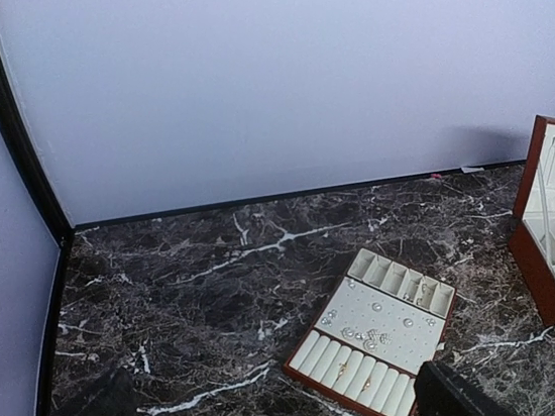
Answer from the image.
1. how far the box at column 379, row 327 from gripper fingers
Looks like 33.5 centimetres.
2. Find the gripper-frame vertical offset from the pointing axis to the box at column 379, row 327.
The gripper should go 20.5 centimetres down.
